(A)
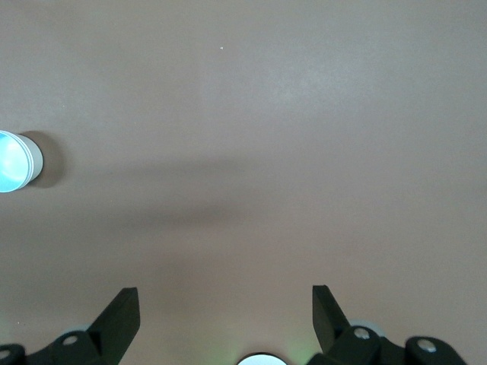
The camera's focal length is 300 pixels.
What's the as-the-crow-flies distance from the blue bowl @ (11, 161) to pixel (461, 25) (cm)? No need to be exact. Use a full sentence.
As the crow flies, the blue bowl @ (11, 161) to pixel (461, 25) is 91 centimetres.
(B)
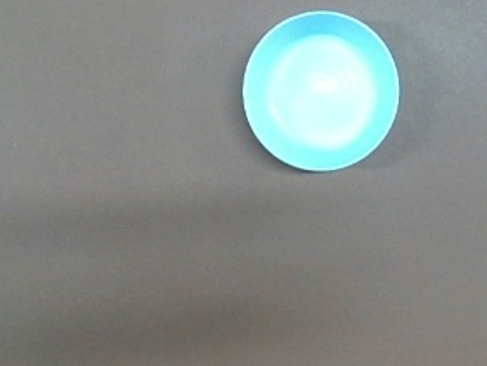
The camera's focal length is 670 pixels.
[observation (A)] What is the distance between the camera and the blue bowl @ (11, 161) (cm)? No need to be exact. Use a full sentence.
The photo places the blue bowl @ (11, 161) at a depth of 60 centimetres.
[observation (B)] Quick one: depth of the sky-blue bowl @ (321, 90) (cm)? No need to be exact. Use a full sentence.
Looking through the camera, the sky-blue bowl @ (321, 90) is about 56 centimetres away.
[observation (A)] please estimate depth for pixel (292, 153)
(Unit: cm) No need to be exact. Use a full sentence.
The photo places pixel (292, 153) at a depth of 59 centimetres.
